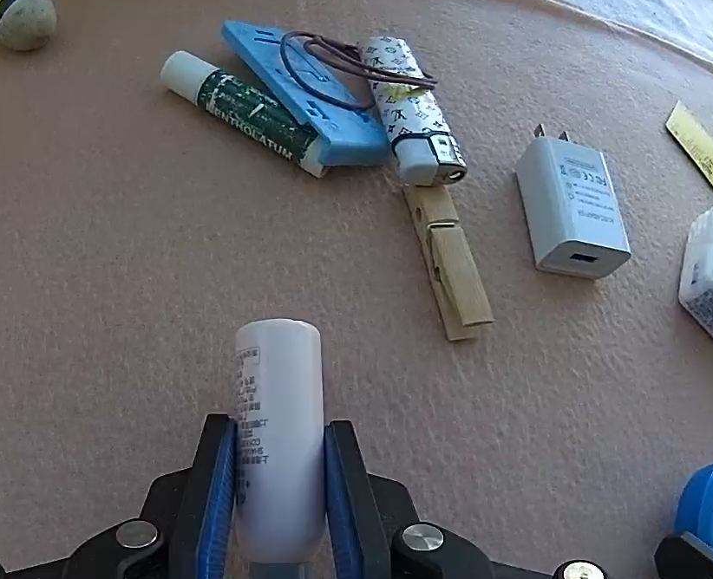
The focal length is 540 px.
**Question:** From the camera, how far is the point at (x=384, y=199), in mm?
**Answer:** around 198 millimetres

**Question:** From the camera, how far is the point at (x=256, y=168), in mm?
**Answer:** around 189 millimetres

**Question:** From the camera, how far is the point at (x=431, y=399), in mm?
**Answer:** around 168 millimetres

